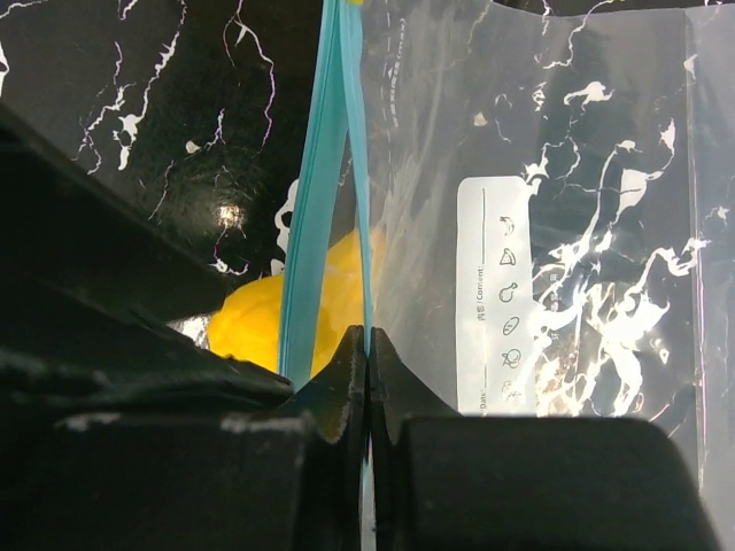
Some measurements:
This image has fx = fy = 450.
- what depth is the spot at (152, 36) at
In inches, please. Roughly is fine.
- 8 inches.
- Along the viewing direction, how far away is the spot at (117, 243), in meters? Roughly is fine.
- 0.10 meters.
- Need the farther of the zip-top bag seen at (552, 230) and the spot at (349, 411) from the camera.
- The zip-top bag seen at (552, 230).
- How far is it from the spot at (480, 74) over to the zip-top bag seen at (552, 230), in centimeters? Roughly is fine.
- 8 centimeters.
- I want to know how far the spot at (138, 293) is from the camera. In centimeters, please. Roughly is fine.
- 11 centimeters.
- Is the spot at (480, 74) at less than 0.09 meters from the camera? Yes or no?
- No.
